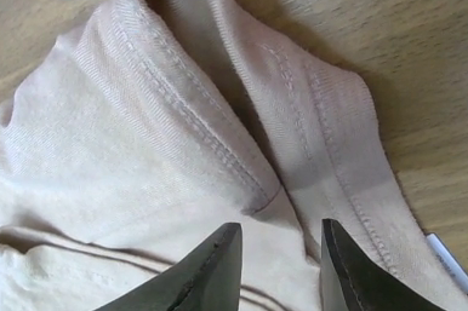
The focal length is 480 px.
Relative to the cloth located at (171, 120), tell me if the small white label is right or left in the image.
right

Does the cloth located at (171, 120) need to move down or up in the image so that it reaches the small white label?
down

